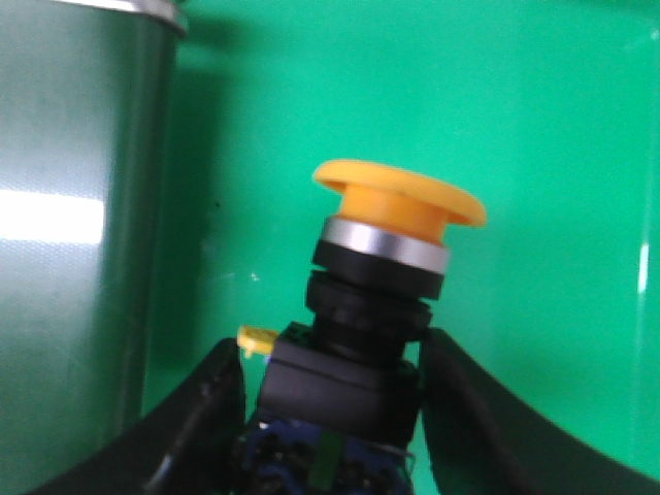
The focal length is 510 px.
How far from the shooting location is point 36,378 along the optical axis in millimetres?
132

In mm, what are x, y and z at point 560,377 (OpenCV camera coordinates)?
(107, 65, 235)

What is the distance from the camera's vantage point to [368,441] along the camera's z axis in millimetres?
91

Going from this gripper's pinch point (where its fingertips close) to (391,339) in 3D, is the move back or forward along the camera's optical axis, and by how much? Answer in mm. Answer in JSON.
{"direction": "back", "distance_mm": 18}

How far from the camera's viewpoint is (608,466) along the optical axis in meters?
0.07

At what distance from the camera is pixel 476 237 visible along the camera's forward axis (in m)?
0.23

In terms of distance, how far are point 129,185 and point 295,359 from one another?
2.86 inches

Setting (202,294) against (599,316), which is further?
(599,316)

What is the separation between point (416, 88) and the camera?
0.23 metres

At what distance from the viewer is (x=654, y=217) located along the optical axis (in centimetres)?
24.2

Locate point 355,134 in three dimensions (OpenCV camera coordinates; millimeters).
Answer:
(12, -44, 219)

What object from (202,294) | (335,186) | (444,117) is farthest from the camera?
(444,117)

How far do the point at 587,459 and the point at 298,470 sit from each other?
40mm

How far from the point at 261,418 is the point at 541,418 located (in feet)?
0.14

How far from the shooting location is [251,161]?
0.690 ft

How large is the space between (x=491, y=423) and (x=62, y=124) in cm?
12.4

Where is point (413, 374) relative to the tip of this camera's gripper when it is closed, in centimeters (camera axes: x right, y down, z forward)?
(1.3, -0.6, -2.0)

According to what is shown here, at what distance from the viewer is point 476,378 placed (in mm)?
91

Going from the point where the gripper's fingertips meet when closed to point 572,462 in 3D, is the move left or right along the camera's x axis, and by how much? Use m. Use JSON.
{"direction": "right", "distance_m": 0.029}

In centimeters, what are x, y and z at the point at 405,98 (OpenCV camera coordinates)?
(3.5, -6.0, 22.4)

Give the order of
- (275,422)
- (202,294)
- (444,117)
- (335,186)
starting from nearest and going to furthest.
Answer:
(275,422) < (335,186) < (202,294) < (444,117)

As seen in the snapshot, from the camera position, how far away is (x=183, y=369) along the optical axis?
205 mm

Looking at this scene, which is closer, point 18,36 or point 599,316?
point 18,36

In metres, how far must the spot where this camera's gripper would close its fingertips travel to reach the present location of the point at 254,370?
0.10

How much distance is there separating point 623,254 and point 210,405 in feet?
0.73

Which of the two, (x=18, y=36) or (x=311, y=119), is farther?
(x=311, y=119)

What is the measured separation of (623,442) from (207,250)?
212 mm
